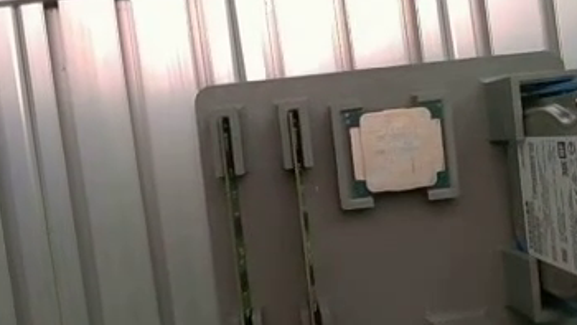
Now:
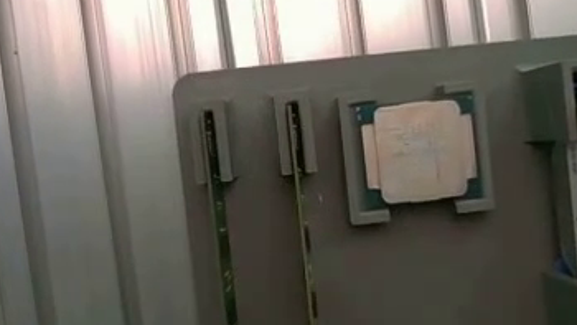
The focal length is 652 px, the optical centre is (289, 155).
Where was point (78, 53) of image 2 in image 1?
[116, 70]
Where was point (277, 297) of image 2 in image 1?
[282, 270]
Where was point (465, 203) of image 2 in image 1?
[435, 192]
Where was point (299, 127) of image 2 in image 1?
[298, 130]
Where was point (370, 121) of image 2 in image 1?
[356, 124]
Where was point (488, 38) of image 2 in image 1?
[456, 55]
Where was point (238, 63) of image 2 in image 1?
[248, 77]
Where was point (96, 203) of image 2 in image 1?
[132, 193]
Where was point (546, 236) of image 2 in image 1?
[504, 219]
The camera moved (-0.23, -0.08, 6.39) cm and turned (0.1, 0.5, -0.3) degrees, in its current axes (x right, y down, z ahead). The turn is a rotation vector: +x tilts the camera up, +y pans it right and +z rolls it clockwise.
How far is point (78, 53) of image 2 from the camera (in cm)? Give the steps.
In image 1: (116, 70)
Lens distortion: small
Without the rotation = (116, 70) rotated by (-0.1, -0.5, 0.3) degrees = (110, 70)
Disparity in x = 110 - 78 = 32 px
Pixels from centre = 110 - 289 = -179 px
Depth = (focal length * move right - pixels from centre * move ahead) / disparity = (652 * (-0.23) - (-179) * 6.39) / 32 = (-149.96 - (-1143.81)) / 32 = 993.85 / 32 = 31.1 cm
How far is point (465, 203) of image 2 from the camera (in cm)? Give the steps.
In image 1: (435, 192)
Lens distortion: small
Without the rotation = (435, 192) rotated by (-0.1, -0.5, 0.3) degrees = (429, 194)
Disparity in x = 429 - 465 = -36 px
Pixels from centre = 429 - 289 = 140 px
Depth = (focal length * move right - pixels from centre * move ahead) / disparity = (652 * (-0.23) - 140 * 6.39) / (-36) = (-149.96 - 894.6) / (-36) = -1044.56 / (-36) = 29.0 cm
